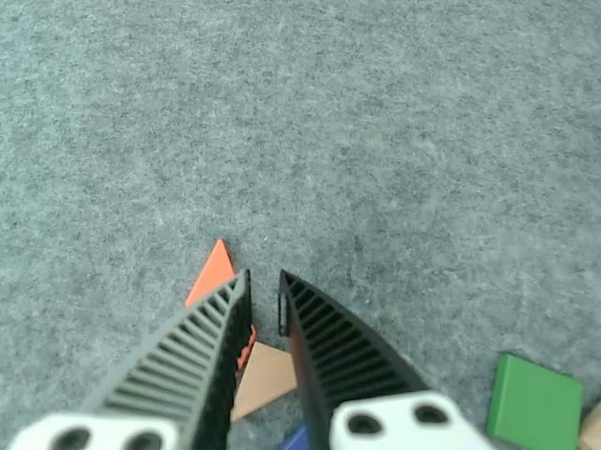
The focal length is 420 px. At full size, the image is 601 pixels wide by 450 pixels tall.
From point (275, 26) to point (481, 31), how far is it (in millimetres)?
136

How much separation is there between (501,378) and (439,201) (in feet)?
0.298

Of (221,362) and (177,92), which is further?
(177,92)

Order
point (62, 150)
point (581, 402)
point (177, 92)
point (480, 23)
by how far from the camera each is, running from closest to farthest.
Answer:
point (581, 402)
point (62, 150)
point (177, 92)
point (480, 23)

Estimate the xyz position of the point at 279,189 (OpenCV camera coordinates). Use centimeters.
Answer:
(-1.0, -1.9, 22.1)

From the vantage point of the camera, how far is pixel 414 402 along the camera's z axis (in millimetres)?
76

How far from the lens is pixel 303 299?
12.0 cm

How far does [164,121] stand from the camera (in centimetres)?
23.1

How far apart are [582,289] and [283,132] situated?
0.574ft

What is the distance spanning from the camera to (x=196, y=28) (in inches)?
10.22

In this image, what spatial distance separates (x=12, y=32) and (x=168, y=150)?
12.5 centimetres

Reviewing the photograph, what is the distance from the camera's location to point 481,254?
21.7 centimetres

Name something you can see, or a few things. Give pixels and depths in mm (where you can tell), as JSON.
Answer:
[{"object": "green square", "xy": [533, 406], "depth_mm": 184}, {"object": "orange triangle", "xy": [219, 276]}]

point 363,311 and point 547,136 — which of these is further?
point 547,136

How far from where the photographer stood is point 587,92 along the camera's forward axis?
0.885 feet

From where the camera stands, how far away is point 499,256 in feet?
0.714

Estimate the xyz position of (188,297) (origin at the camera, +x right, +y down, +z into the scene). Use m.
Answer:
(-0.049, 0.032, 0.188)

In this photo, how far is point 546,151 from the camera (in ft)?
0.813
